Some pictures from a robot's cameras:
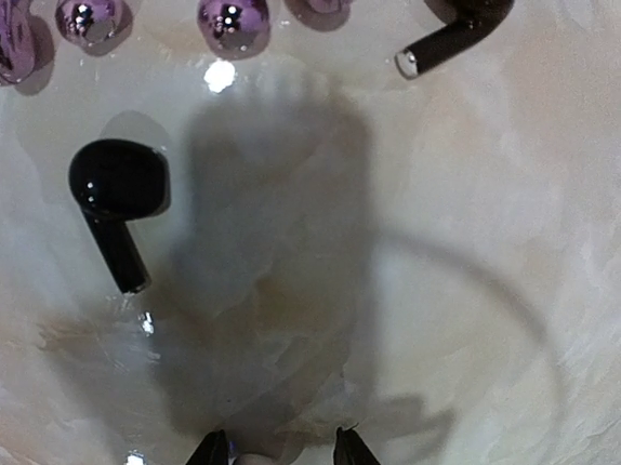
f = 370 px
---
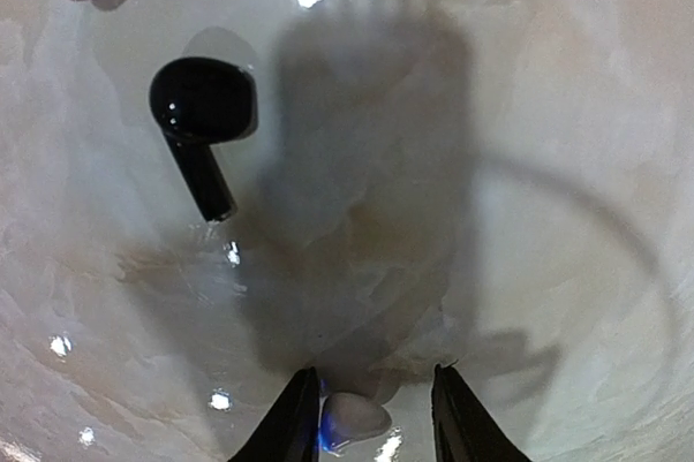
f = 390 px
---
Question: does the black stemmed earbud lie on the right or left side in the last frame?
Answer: left

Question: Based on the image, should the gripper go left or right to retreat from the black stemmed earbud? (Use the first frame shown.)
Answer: right

